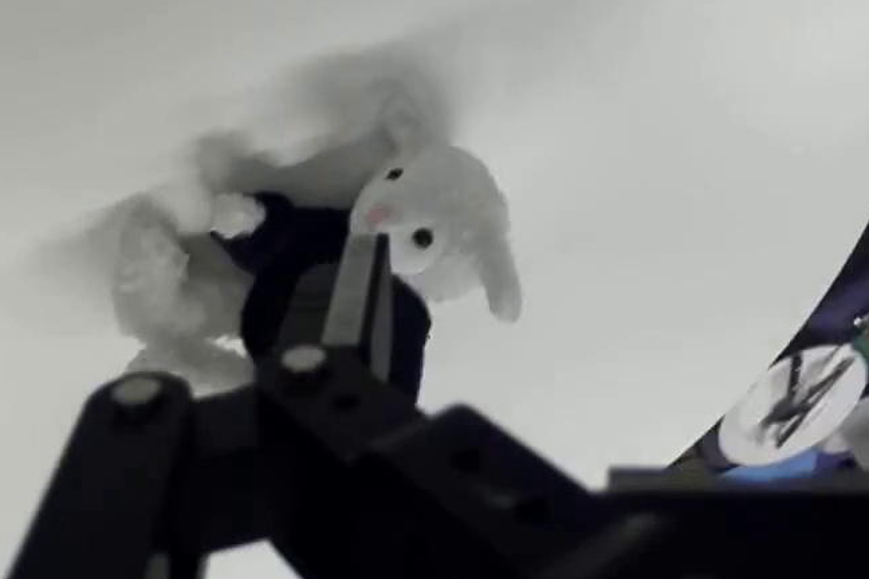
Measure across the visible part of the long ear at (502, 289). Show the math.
True span: about 5.8 cm
Edge pixels: (486, 235), (512, 321)
Apparent span = sqrt((512 - 486)^2 + (321 - 235)^2) = 90 px
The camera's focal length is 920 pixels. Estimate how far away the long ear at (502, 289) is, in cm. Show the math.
Depth = focal length * true span / apparent span = 920 * 5.8 / 90 = 59.3 cm
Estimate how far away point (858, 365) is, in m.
1.41
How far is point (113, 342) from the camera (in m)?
0.69
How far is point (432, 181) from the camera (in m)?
0.60
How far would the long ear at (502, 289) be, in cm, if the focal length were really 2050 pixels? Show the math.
Depth = focal length * true span / apparent span = 2050 * 5.8 / 90 = 132.1 cm
